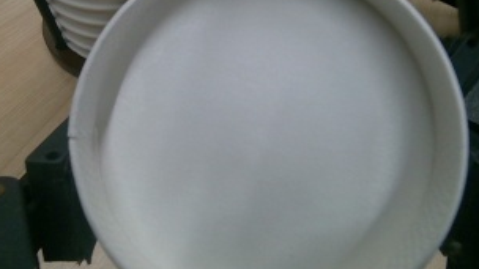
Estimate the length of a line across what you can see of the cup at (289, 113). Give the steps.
True span ~ 7.8 cm
Opposite edges: (71, 113), (465, 113)
Apparent span = 465 - 71 = 394 px
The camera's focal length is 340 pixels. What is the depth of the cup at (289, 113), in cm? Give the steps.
Depth = focal length * true span / apparent span = 340 * 7.8 / 394 = 6.7 cm
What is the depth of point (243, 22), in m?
0.076
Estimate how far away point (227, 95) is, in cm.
7.5
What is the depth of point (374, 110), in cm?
7.2
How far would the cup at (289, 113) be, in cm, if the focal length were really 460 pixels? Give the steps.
Depth = focal length * true span / apparent span = 460 * 7.8 / 394 = 9.1 cm
